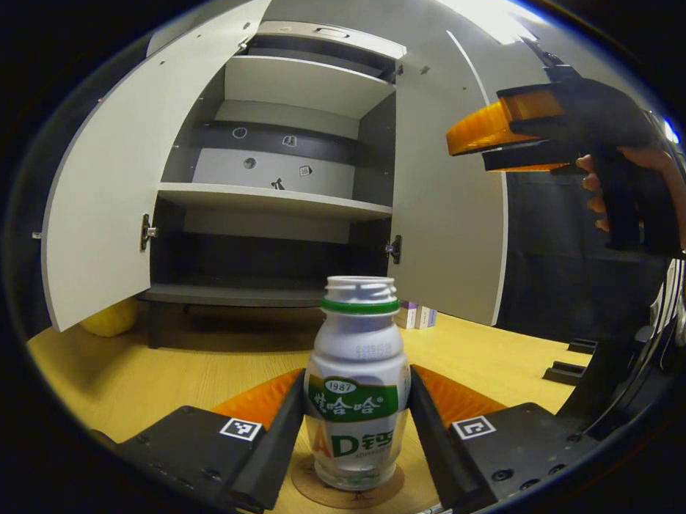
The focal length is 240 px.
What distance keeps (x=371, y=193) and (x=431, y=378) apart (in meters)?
0.563

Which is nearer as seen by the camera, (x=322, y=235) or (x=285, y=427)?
(x=285, y=427)

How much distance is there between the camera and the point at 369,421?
88mm

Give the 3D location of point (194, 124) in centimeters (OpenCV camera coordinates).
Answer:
(-36.3, -36.3, 39.3)

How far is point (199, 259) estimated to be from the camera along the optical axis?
577 millimetres

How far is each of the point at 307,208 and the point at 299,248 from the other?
0.679 ft

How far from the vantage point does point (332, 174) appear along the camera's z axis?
2.323 ft

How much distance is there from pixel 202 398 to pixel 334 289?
299mm

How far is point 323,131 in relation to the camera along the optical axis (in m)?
0.678

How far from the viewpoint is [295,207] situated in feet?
1.624

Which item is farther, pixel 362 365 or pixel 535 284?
pixel 535 284

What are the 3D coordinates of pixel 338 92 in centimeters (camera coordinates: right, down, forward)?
(-2.3, -57.5, 55.1)

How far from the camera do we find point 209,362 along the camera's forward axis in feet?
1.063

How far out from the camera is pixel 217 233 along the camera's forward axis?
0.589 metres

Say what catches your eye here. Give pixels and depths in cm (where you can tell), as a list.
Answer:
- round coaster (346, 498)
- wooden table (182, 375): 26.1 cm
- cabinet (276, 198): 39.3 cm

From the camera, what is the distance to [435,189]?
0.371m

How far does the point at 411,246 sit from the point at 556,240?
799 mm

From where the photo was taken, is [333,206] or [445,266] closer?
[445,266]
